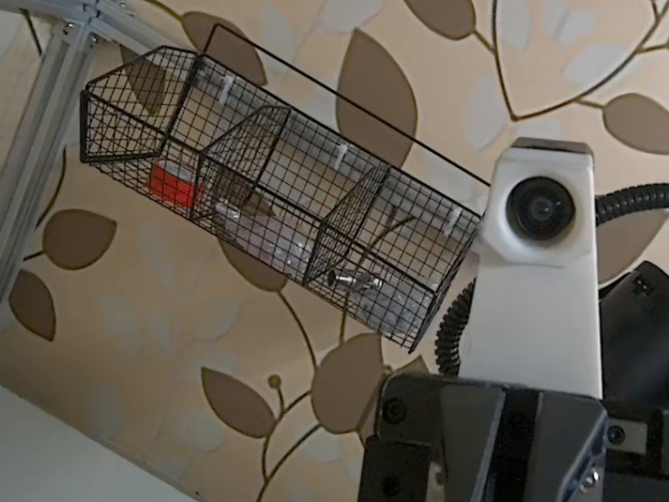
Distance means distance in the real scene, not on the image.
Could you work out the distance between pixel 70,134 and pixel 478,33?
roughly 49.8 centimetres
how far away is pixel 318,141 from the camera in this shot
roughly 71.4 centimetres
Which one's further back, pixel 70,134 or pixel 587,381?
pixel 70,134
